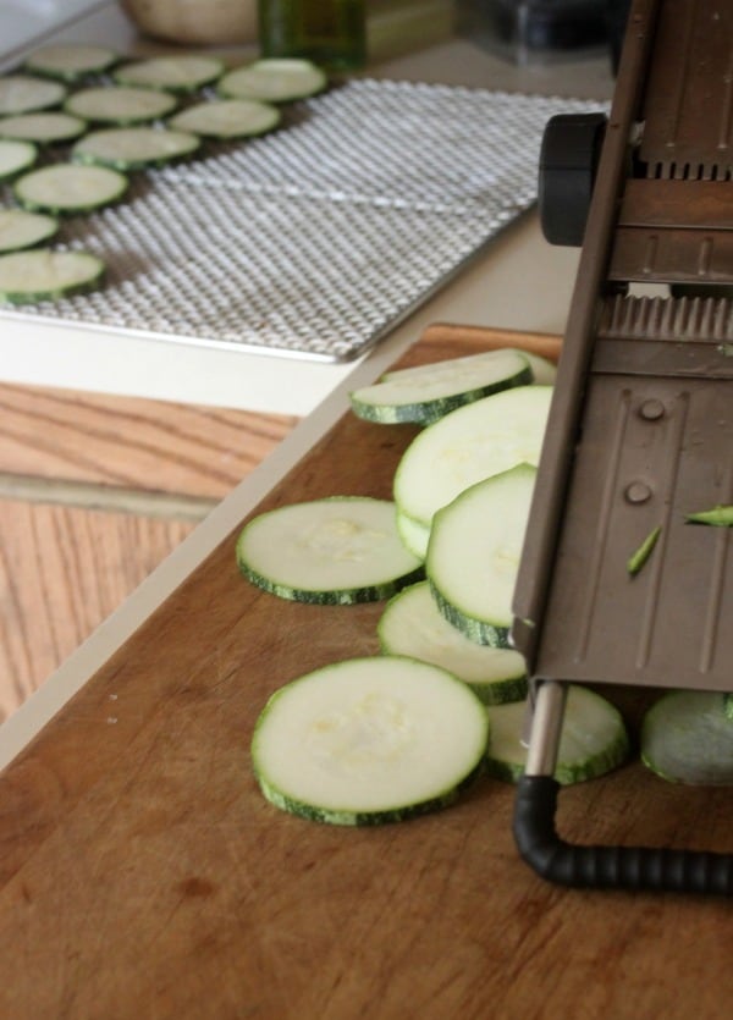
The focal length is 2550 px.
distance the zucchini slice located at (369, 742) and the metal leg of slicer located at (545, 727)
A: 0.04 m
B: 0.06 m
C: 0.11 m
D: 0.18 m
B
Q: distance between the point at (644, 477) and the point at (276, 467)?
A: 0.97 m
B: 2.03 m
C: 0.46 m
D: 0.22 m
D
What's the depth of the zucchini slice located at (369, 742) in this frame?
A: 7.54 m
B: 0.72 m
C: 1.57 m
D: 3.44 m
B
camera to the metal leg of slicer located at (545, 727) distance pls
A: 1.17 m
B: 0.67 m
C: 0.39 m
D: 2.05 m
B
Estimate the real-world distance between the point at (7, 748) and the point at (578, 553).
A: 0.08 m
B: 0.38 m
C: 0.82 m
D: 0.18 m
D
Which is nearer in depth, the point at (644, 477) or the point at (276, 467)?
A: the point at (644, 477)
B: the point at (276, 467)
A
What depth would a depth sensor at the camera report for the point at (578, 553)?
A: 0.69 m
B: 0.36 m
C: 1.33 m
A
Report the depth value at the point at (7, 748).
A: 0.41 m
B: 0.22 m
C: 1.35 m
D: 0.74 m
D
